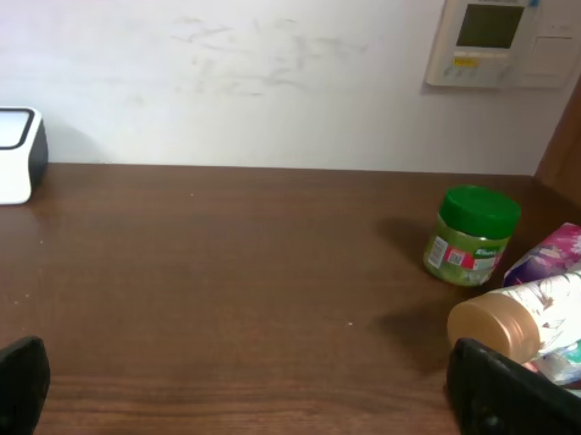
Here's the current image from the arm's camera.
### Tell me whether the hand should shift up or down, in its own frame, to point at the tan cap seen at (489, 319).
down

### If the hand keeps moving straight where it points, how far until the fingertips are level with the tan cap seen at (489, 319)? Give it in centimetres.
12.4 centimetres

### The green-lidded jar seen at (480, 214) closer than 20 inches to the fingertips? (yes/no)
yes

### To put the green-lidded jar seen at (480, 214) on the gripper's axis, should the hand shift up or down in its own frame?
down

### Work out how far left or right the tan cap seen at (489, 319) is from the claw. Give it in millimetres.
152 millimetres right

